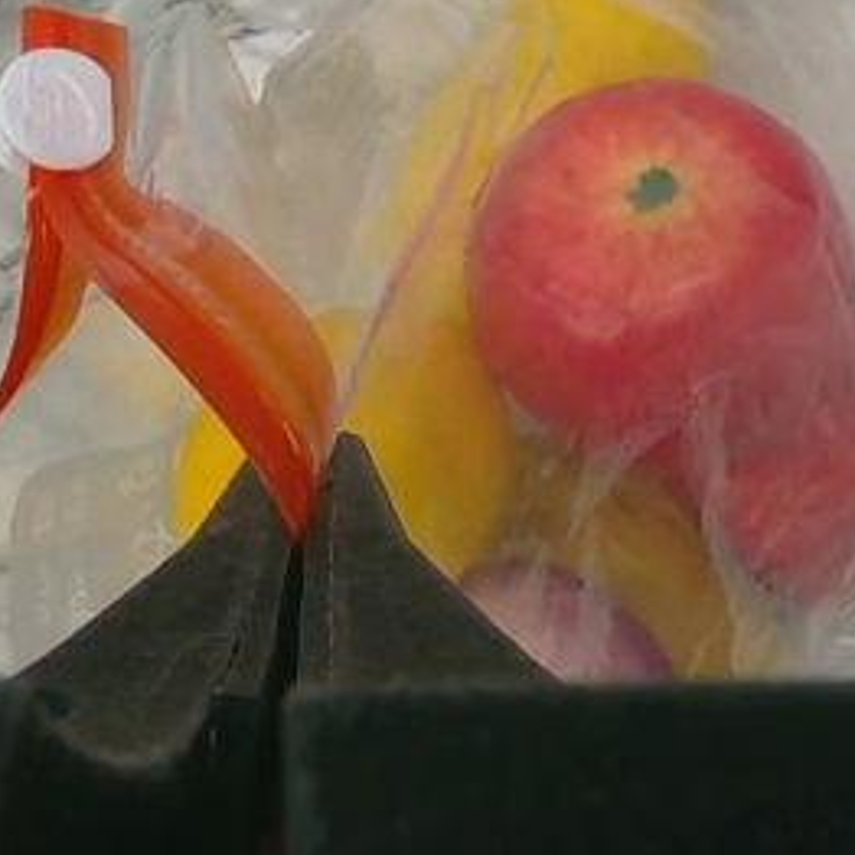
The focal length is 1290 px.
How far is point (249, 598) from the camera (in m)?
0.096
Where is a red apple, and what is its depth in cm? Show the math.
Location: (660, 252)
Endpoints: (620, 83), (686, 419)
Apparent size = √((686 − 620)² + (419 − 83)²) = 342 px
Real size ≈ 7.0 cm
Distance = focal length × real size ÷ apparent size = 1290 × 7.0 ÷ 342 = 26.4 cm
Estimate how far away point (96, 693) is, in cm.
7.7
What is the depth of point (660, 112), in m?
0.256
